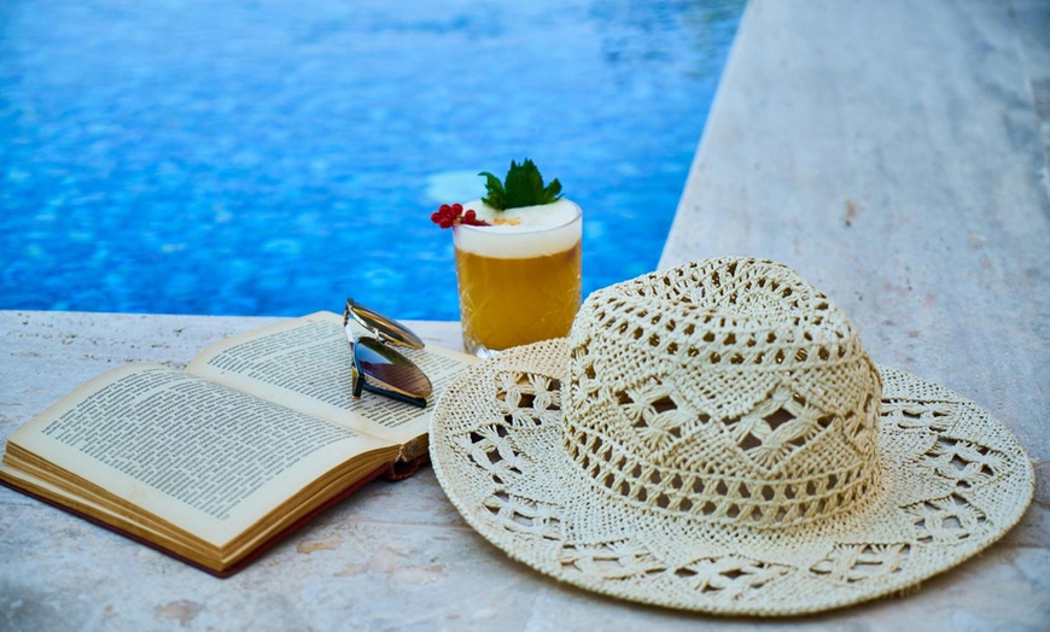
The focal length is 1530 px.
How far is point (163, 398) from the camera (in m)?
0.984
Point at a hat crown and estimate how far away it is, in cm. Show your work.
Pixel: (724, 396)
Edges: (570, 355), (876, 437)
Span in the image = √((876 - 570)² + (437 - 355)²) = 317 px
Real span ≈ 18.0 cm
Distance = focal length × real span / span in the image = 1530 × 18.0 / 317 = 86.9 cm
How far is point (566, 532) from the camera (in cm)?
87.5
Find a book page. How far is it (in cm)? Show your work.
Pixel: (324, 374)
Edges: (203, 352), (437, 396)
Span in the image = √((437 - 203)² + (396 - 352)²) = 238 px
Real span ≈ 16.5 cm
Distance = focal length × real span / span in the image = 1530 × 16.5 / 238 = 106.1 cm
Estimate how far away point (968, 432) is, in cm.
95.8
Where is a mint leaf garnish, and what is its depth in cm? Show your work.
Pixel: (519, 187)
Edges: (485, 188), (560, 186)
Span in the image = √((560 - 485)² + (188 - 186)²) = 75 px
Real span ≈ 5.4 cm
Distance = focal length × real span / span in the image = 1530 × 5.4 / 75 = 110.2 cm
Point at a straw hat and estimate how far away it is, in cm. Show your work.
Pixel: (724, 451)
Edges: (435, 422), (1033, 480)
Span in the image = √((1033 - 435)² + (480 - 422)²) = 601 px
Real span ≈ 34.3 cm
Distance = focal length × real span / span in the image = 1530 × 34.3 / 601 = 87.3 cm
